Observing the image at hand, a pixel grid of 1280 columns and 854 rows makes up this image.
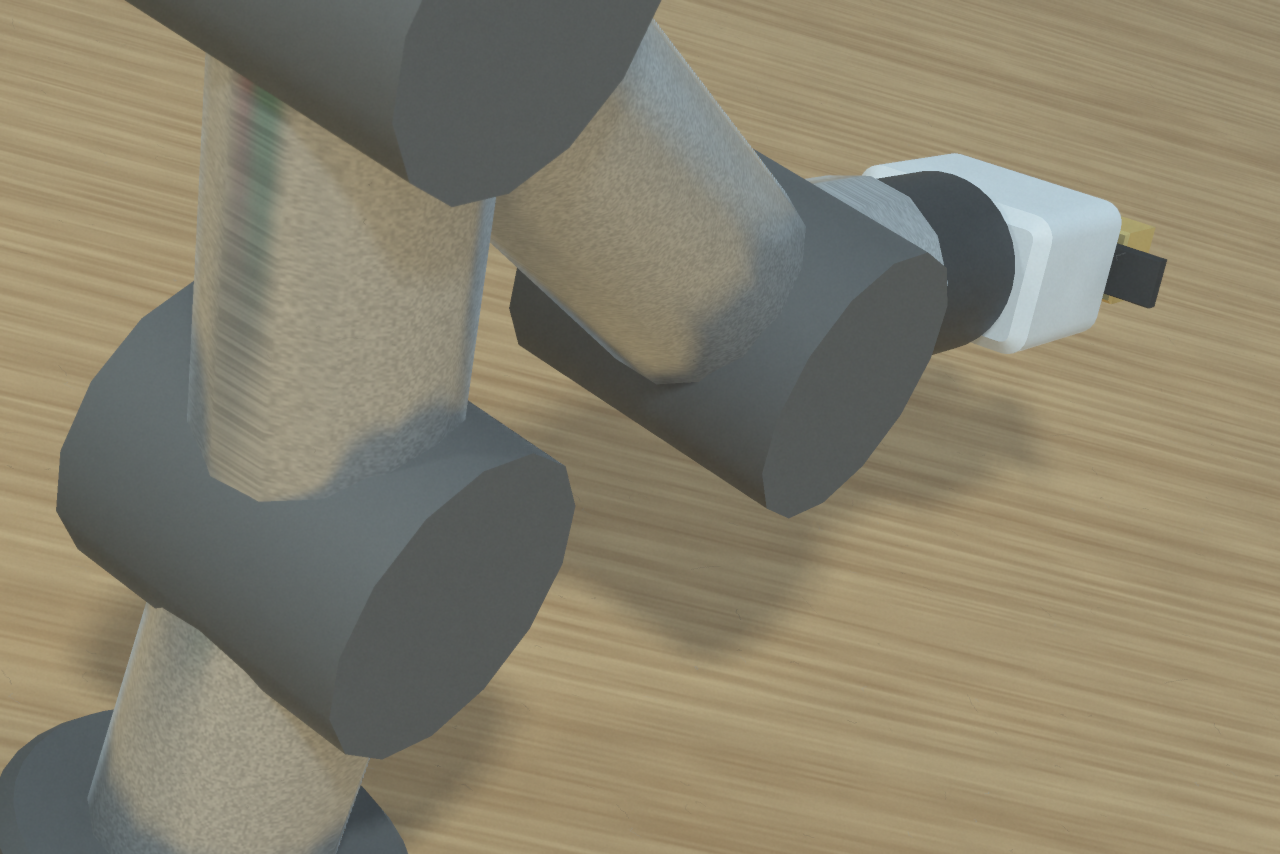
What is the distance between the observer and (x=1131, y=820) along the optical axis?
87.4 cm

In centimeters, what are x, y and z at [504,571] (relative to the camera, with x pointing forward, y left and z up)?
(61.1, 3.0, -3.2)

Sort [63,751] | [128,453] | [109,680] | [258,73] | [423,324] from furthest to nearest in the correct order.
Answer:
[109,680], [63,751], [128,453], [423,324], [258,73]

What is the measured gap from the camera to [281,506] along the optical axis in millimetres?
578

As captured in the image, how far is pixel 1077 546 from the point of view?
40.71 inches

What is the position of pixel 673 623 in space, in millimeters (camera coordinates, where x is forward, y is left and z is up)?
(886, -11, -63)

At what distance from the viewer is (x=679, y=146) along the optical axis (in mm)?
599

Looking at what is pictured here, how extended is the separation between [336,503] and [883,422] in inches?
8.20

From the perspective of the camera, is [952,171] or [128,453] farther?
[952,171]

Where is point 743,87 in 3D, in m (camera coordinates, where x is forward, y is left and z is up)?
(1.358, -0.051, 0.167)

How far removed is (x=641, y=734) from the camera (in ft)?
2.700

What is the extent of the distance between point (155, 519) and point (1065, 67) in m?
1.062

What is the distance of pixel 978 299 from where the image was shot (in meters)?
0.799

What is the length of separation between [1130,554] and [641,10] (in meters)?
0.561

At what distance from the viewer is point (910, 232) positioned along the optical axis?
75.8cm

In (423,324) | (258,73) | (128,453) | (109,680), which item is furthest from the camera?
(109,680)

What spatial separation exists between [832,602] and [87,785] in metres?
0.339

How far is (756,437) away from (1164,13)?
1136mm

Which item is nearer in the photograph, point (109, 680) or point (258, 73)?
point (258, 73)

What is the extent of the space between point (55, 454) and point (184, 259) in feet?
0.526

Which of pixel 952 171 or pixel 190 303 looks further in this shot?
pixel 952 171

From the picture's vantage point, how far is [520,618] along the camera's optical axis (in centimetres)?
63.1

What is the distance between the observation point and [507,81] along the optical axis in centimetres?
50.4
